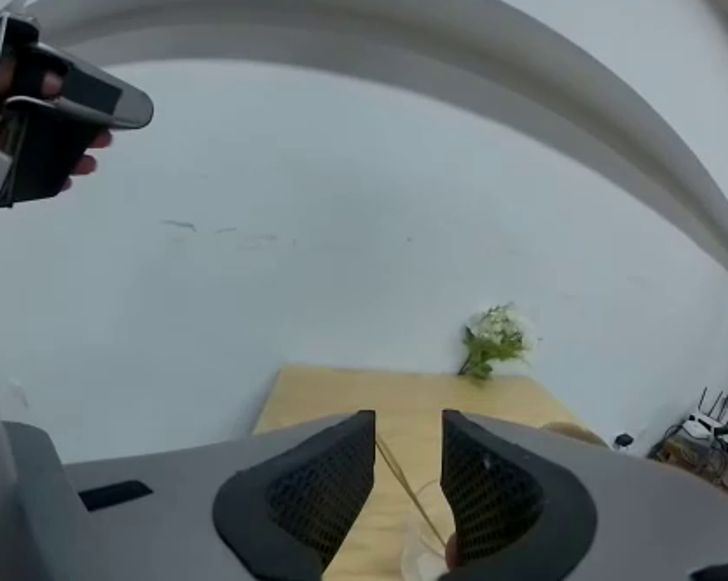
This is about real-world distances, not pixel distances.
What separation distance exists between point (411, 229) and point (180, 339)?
53.7cm

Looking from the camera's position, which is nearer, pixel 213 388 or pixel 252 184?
pixel 252 184

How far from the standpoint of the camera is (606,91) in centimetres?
35.3

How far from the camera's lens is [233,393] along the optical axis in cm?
54.9

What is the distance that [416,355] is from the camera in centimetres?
56.5

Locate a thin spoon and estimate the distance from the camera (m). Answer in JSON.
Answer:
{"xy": [402, 480], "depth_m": 0.299}

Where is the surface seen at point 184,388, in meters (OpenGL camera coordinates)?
(-0.416, -0.223, -0.536)

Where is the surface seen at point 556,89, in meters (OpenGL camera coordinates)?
(0.447, 0.485, -0.435)

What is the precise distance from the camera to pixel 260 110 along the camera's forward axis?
0.428m

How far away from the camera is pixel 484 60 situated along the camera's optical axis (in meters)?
0.423

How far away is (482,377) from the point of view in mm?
567

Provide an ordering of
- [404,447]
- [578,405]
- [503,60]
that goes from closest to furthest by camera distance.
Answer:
[404,447], [503,60], [578,405]

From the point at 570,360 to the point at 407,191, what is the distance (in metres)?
0.664

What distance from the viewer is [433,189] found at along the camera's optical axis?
1.603ft

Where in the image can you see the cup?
[425, 559]

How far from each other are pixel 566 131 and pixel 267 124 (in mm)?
678

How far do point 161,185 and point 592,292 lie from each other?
1.068m

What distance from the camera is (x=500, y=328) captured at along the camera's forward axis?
505 millimetres

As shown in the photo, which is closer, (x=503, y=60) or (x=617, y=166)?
(x=503, y=60)
